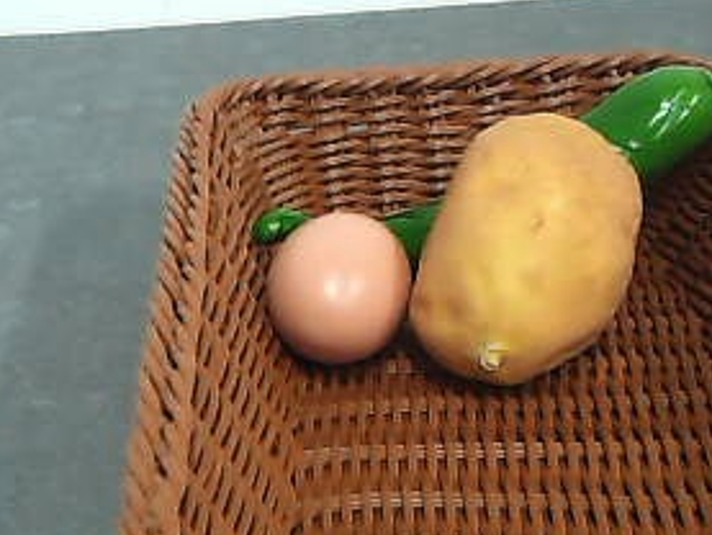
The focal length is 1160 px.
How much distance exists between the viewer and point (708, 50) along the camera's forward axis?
0.654 metres

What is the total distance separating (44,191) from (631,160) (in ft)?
0.813

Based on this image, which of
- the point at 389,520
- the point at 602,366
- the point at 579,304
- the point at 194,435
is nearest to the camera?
the point at 194,435

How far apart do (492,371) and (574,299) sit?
1.12 inches

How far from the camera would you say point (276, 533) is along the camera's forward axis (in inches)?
11.17

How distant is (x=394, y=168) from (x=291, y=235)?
8.0cm

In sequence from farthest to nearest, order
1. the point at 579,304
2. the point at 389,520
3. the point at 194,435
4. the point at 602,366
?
the point at 602,366, the point at 579,304, the point at 389,520, the point at 194,435

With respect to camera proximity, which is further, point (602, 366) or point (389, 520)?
point (602, 366)

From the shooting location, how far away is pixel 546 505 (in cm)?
30.7

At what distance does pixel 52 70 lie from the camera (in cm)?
65.6

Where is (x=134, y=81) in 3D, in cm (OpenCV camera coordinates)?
(-12.0, -10.2, 63.8)

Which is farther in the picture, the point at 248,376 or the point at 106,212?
the point at 106,212

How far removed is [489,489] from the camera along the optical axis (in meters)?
0.312

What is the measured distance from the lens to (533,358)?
0.325 meters

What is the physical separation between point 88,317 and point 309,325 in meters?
0.110

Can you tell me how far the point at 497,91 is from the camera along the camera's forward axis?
439 mm

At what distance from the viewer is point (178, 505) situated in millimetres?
226

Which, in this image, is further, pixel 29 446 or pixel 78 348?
pixel 78 348

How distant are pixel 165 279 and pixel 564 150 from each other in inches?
4.67

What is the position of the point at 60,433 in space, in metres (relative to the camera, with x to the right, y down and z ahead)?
(-0.090, 0.050, 0.347)

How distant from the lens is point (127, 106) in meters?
0.601

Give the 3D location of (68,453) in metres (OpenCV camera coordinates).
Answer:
(-0.085, 0.055, 0.338)

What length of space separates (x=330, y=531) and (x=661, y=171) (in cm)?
18.3
